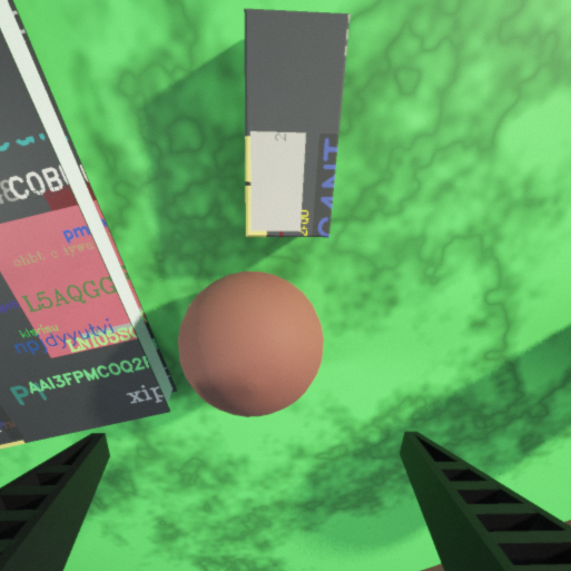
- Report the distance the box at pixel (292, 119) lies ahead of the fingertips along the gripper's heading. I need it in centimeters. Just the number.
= 4.6
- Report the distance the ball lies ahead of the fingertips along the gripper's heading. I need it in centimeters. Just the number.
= 1.9
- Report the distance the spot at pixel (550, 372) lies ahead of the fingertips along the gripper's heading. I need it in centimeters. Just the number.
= 7.8
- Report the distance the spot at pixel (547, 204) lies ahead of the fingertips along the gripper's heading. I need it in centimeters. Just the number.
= 7.5
